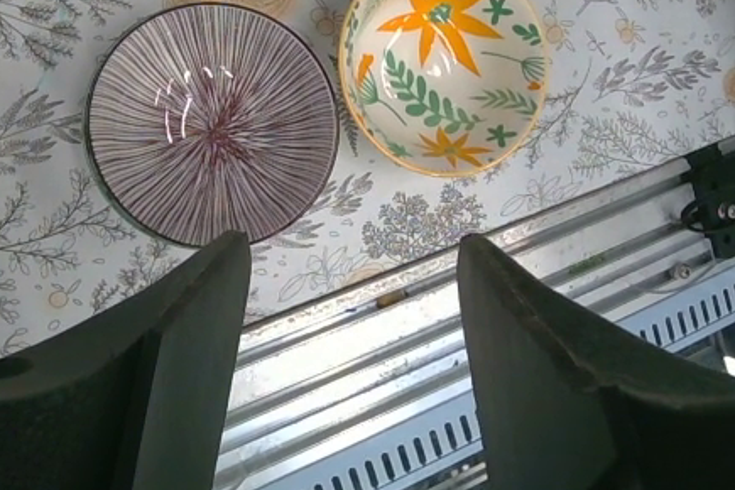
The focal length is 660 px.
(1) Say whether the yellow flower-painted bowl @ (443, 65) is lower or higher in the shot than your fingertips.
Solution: Higher.
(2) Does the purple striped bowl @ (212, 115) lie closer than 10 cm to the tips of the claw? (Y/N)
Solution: N.
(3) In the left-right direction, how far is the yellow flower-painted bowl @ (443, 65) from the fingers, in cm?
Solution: 5.1 to the right
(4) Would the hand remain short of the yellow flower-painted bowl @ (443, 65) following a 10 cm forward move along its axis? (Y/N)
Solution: Y.
